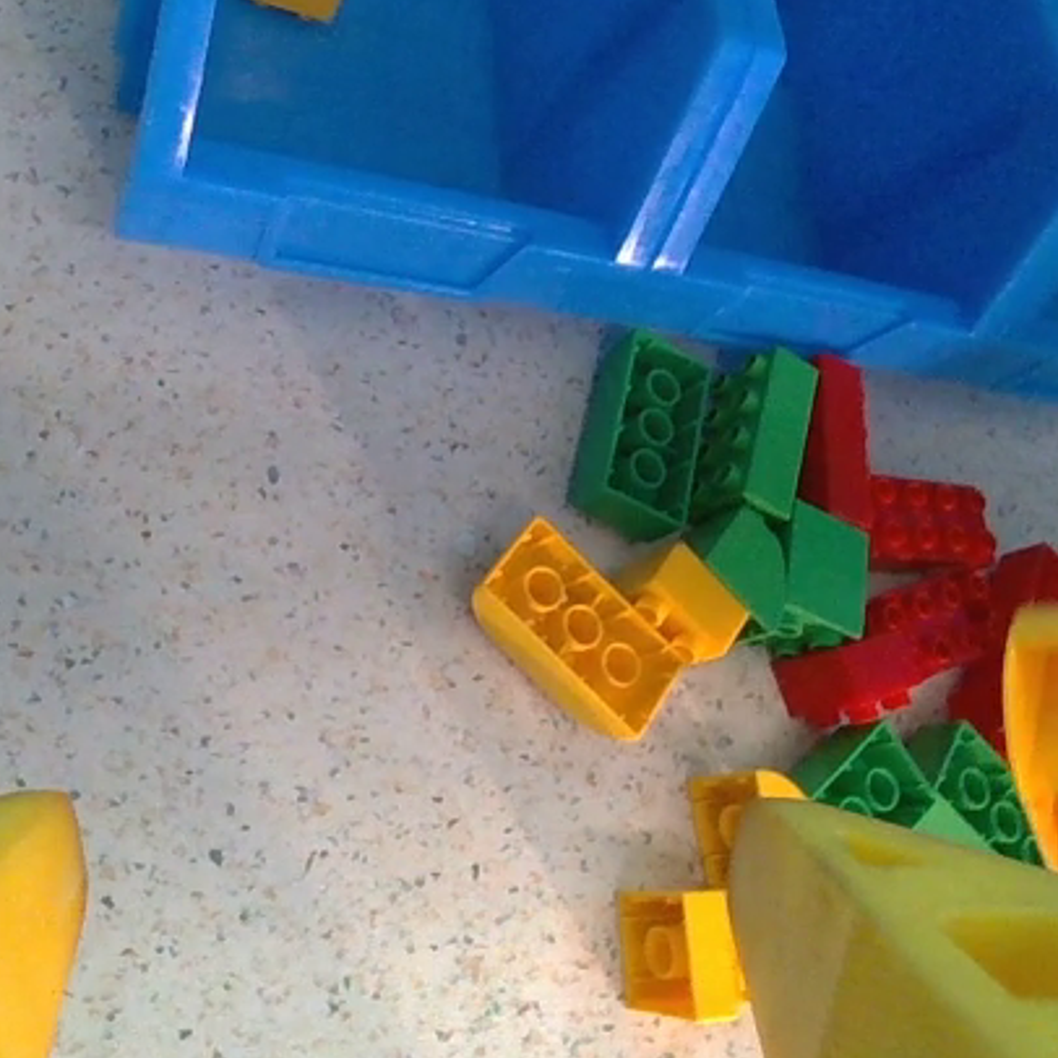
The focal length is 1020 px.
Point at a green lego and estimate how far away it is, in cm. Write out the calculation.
Location: (642, 428)
Edge pixels: (585, 425), (697, 449)
Span in pixels = sqrt((697 - 585)^2 + (449 - 425)^2) = 115 px
Actual span: about 3.8 cm
Depth = focal length * actual span / span in pixels = 1020 * 3.8 / 115 = 33.7 cm
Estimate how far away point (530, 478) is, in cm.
33.2
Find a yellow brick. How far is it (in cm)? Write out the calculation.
Location: (684, 598)
Edge pixels: (644, 559), (730, 646)
Span in pixels = sqrt((730 - 644)^2 + (646 - 559)^2) = 122 px
Actual span: about 3.6 cm
Depth = focal length * actual span / span in pixels = 1020 * 3.6 / 122 = 30.1 cm
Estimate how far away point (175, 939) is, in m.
0.245
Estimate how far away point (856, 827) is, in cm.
8.2
